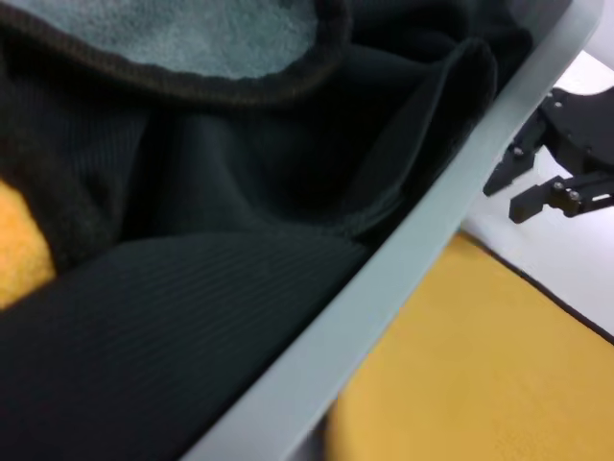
1. If I'm looking through this camera, how far away is the spot at pixel 598,219?
Around 526 mm.
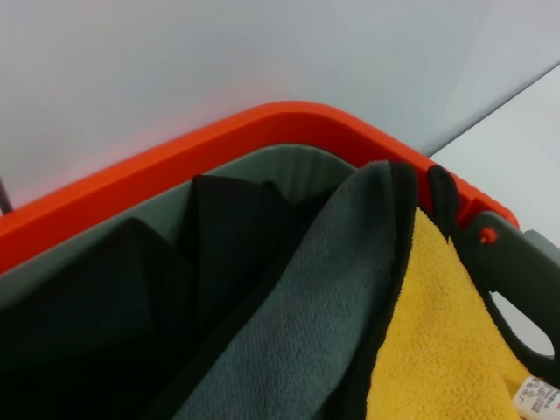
2. If I'm looking through this camera, how far away is the spot at pixel 216,213?
Around 256 mm.
